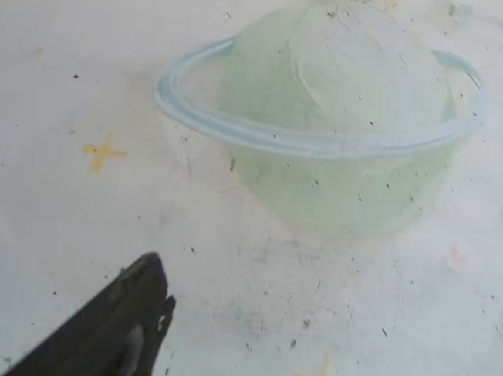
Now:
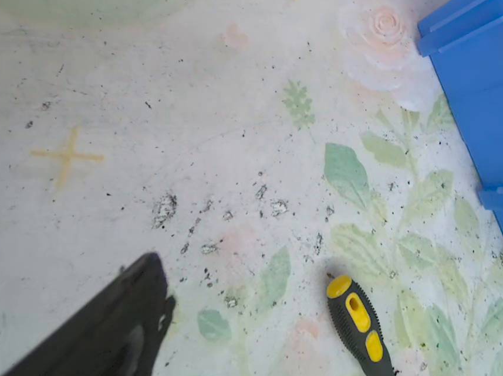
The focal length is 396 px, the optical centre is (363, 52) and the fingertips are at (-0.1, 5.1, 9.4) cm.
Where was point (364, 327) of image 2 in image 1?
out of view
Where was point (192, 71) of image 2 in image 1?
[421, 296]
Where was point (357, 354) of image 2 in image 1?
out of view
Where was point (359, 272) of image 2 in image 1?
out of view
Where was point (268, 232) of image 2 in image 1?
out of view
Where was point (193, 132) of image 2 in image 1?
[423, 371]
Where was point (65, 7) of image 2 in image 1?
[324, 219]
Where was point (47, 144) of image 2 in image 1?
[305, 368]
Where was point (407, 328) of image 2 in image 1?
out of view
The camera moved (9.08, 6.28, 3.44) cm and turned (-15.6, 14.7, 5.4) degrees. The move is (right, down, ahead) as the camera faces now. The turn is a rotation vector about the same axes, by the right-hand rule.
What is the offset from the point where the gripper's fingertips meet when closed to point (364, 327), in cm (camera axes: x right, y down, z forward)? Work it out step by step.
Match in image 1: out of view, so can't triangulate
Depth ≈ 24.7 cm
Right of the camera ≈ 0.1 cm
Down from the camera ≈ 16.1 cm
From the fingertips = (right, down, depth) − fingertips = (0.1, 16.1, 24.7) − (-0.1, 5.1, 9.4) = (0.2, 11.0, 15.3) cm
Is that point where the fingertips would close? no
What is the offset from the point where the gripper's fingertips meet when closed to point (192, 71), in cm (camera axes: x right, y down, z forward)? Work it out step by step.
Match in image 1: (421, 296)
Lens distortion: small
Corrected for the turn = (421, 296) rotated by (15.6, -14.7, -5.4) degrees = (333, 163)
Disparity in x = 333 − 192 = 141 px
Pixels from centre = 333 − 363 = -30 px
Depth = (focal length × move right − pixels from centre × move ahead) / disparity = (396 × 9.08 − (-30) × 3.44) / 141 = (3595.68 − (-103.2)) / 141 = 3698.88 / 141 = 26.2 cm
Right of the camera = (x − centre x) × depth / focal length = (192 − 363) × 26.2 / 396 = -11.3 cm
Down from the camera = (y − centre y) × depth / focal length = (71 − 52) × 26.2 / 396 = 1.3 cm
From the fingertips = (right, down, depth) − fingertips = (-11.3, 1.3, 26.2) − (-0.1, 5.1, 9.4) = (-11.2, -3.8, 16.8) cm
Is that point where the fingertips would close? no
